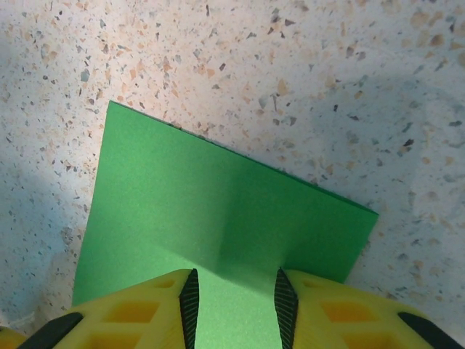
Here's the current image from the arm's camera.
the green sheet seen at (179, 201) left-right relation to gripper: left
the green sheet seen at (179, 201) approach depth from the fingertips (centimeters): 2.0
